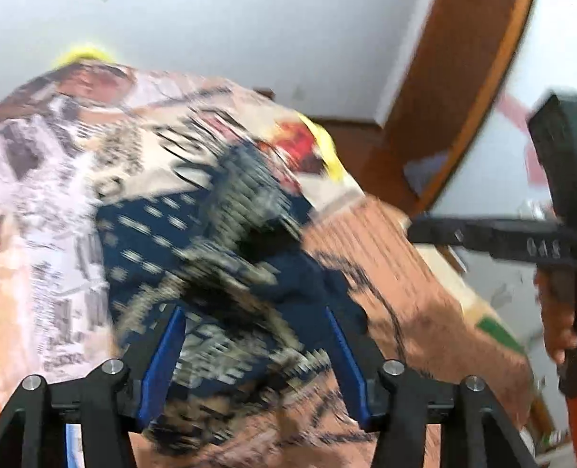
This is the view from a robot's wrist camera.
> How far does the bed at (14, 319) lie from the point of view of this shot (cm)? Write numbers in words.
twenty-one centimetres
> How far does the surface at (78, 132) lie from the point of view of this shot (cm)? Write numbers in words.
forty-two centimetres
> How far does the surface at (295, 153) lie from the point of view of this shot (cm)? Write numbers in words.
fifty-four centimetres
> How far does the surface at (200, 157) lie from the point of view of this shot (cm)? Write numbers in words.
thirty-seven centimetres
> How far does the surface at (275, 453) lie from the point of view of this shot (cm)? Write numbers in words.
nineteen centimetres
> How far does the surface at (361, 50) lie from the point of view of this shot (cm)? Write numbers in words.
one hundred seventy-one centimetres
